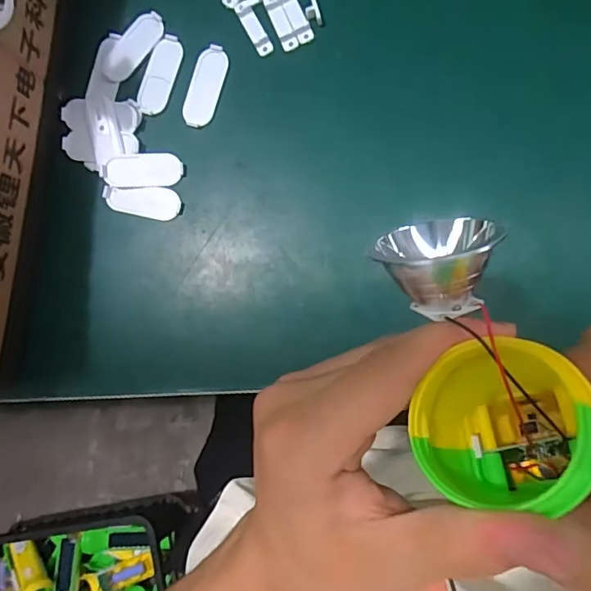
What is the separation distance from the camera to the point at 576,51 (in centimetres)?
29.7

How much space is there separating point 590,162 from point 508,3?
0.368 feet

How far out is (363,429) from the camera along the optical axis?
0.154m

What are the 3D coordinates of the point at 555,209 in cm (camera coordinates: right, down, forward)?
(14.9, -4.9, 29.0)

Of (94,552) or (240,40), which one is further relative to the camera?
(94,552)

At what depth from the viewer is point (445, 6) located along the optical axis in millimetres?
314

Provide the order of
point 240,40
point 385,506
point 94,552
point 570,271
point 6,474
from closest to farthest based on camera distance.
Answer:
1. point 385,506
2. point 570,271
3. point 240,40
4. point 94,552
5. point 6,474

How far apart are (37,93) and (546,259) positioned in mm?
314

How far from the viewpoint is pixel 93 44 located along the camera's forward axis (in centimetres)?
32.6

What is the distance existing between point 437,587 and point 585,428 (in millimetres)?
167

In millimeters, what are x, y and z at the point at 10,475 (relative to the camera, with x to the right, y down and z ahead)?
(-653, 411, 1157)

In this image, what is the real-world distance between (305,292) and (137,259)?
0.110 meters

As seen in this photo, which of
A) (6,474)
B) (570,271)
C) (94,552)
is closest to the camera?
(570,271)

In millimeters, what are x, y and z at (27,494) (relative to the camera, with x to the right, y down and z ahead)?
(-617, 457, 1163)

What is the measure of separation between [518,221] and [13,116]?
29.4 centimetres

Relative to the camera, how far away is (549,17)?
0.995ft

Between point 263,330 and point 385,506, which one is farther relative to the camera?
point 263,330

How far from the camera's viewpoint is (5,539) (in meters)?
0.981

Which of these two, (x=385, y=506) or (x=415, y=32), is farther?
(x=415, y=32)

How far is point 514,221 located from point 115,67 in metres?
0.265

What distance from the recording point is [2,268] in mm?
290

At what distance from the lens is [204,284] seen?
1.033 ft

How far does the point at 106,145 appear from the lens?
31.9 centimetres
